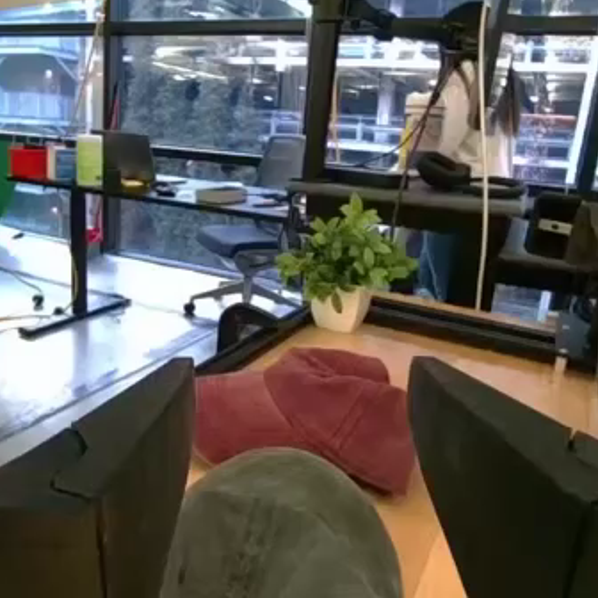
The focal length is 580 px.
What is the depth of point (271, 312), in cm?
75.0
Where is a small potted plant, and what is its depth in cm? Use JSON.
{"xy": [349, 260], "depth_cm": 73.1}
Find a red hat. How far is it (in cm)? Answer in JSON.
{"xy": [323, 404], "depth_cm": 46.0}
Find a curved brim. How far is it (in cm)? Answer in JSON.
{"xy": [242, 426], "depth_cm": 45.5}
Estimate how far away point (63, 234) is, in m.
4.38
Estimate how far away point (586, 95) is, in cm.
300.1
